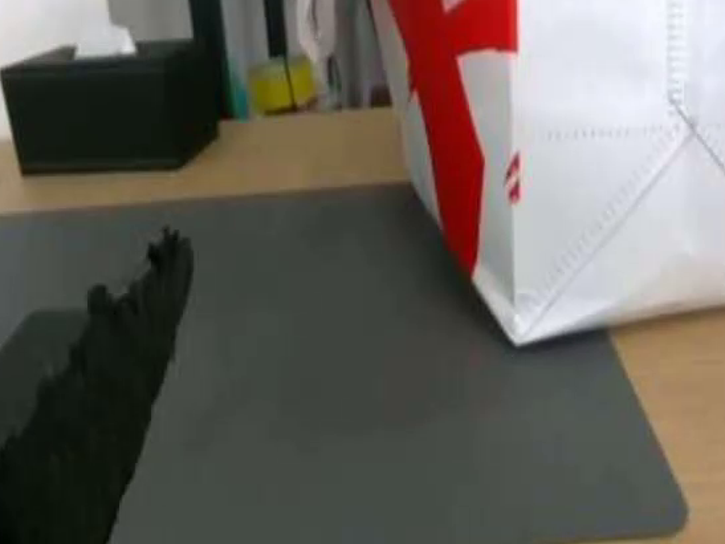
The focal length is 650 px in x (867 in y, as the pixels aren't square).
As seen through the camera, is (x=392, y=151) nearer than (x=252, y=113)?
Yes

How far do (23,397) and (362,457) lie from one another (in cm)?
27.0

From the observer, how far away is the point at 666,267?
37.7 centimetres

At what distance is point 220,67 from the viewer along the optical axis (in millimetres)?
1035

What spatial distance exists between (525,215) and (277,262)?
0.236 meters

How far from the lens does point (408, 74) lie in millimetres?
418

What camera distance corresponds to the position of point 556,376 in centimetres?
37.9

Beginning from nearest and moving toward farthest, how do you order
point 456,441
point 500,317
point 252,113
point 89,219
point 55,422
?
point 55,422 → point 456,441 → point 500,317 → point 89,219 → point 252,113

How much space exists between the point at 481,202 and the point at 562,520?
0.147m

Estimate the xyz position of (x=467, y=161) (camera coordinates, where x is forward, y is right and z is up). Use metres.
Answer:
(0.385, 0.063, 0.050)

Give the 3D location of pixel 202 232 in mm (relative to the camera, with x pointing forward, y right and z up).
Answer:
(594, -145, 27)

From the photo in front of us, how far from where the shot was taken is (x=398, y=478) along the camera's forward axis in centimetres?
33.0

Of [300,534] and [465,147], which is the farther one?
[465,147]

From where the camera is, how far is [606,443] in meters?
0.331

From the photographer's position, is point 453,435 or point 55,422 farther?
point 453,435

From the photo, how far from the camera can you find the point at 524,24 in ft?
1.123

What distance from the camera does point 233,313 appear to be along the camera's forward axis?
0.476 m

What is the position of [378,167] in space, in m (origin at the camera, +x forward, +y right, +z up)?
(0.682, 0.016, 0.083)

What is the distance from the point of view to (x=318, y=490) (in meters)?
0.332

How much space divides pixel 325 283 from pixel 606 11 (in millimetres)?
251

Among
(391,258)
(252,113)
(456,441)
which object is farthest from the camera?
(252,113)

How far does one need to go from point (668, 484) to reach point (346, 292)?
248 millimetres

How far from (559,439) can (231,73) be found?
0.876 m
